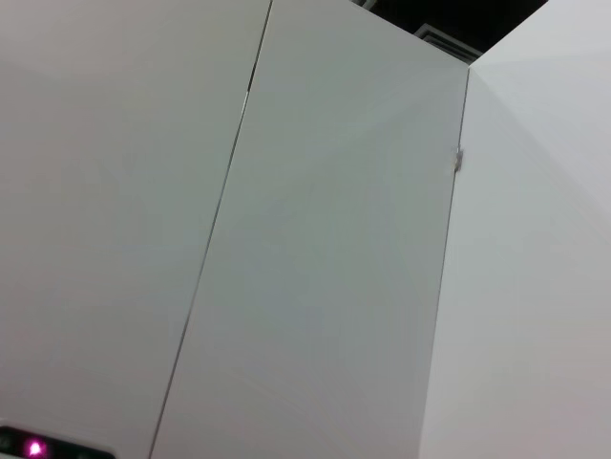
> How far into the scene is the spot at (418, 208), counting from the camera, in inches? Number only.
38.6
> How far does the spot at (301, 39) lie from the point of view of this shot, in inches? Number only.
37.4
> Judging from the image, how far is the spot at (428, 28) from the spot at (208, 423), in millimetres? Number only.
2967
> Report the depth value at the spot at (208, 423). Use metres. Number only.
0.772
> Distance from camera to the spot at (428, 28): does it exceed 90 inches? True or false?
True.
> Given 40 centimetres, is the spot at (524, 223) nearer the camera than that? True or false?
False.
